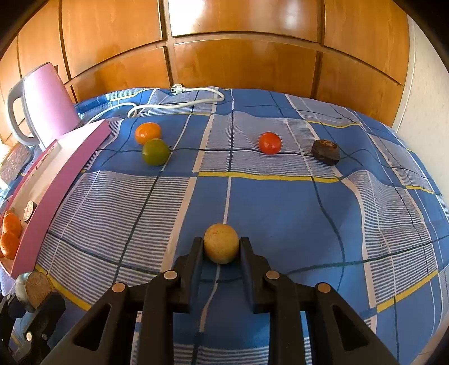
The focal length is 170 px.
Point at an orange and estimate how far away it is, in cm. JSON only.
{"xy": [147, 131], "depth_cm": 21.6}
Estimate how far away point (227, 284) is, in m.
0.106
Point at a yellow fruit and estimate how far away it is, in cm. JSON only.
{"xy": [220, 237], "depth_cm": 11.0}
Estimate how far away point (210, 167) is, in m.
0.190
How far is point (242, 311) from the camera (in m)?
0.092
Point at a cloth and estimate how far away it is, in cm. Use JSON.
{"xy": [364, 225], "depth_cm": 11.7}
